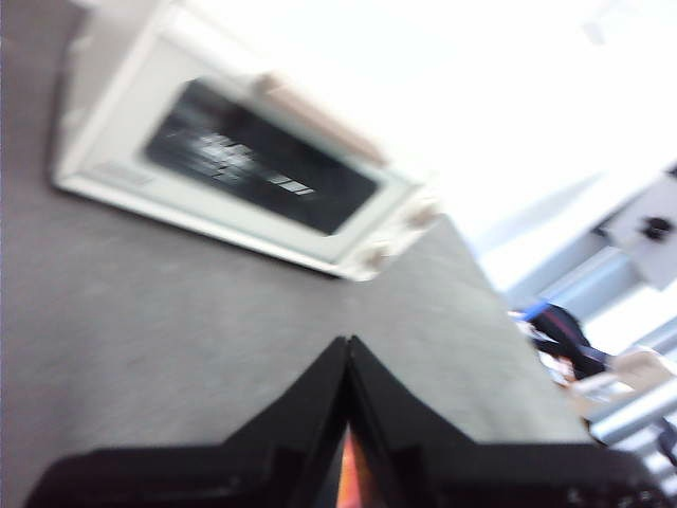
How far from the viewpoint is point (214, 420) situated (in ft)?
1.194

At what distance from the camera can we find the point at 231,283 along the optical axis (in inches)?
18.68

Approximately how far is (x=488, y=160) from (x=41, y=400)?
1.085 meters

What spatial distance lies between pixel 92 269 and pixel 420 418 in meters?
0.358

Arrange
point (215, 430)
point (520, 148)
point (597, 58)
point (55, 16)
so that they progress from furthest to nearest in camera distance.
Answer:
point (520, 148) > point (597, 58) > point (55, 16) > point (215, 430)

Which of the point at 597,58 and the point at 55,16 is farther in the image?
the point at 597,58

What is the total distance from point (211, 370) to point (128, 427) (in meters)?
0.083

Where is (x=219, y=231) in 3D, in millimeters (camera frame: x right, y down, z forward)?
(-123, -23, 466)

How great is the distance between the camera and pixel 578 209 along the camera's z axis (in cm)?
151.6

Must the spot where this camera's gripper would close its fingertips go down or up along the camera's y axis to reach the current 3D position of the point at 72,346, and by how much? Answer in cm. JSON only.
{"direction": "down", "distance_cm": 3.2}

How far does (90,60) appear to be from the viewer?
390mm

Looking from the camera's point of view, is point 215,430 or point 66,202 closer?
point 215,430

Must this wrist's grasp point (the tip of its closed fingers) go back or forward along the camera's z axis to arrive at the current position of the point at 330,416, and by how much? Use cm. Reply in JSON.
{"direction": "back", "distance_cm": 2.9}

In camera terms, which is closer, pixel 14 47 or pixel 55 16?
pixel 14 47

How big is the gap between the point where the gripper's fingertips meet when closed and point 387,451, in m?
0.048

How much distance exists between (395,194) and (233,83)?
0.677 ft

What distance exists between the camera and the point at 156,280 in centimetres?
41.1

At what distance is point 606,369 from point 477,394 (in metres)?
1.429

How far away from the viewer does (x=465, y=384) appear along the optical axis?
680mm

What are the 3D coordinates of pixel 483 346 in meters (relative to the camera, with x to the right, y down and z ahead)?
(0.232, 0.155, 0.811)

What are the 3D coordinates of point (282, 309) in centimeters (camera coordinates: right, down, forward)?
(-6.7, 5.8, 50.4)

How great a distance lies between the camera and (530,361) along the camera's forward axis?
3.015 ft

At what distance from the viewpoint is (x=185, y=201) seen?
42.8cm

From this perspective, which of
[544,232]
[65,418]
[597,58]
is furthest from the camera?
[544,232]

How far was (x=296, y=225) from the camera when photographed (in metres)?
0.495

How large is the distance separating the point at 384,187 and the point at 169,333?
0.244 meters

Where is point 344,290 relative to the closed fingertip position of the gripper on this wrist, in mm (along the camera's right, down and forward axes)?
(-4, 16, 491)
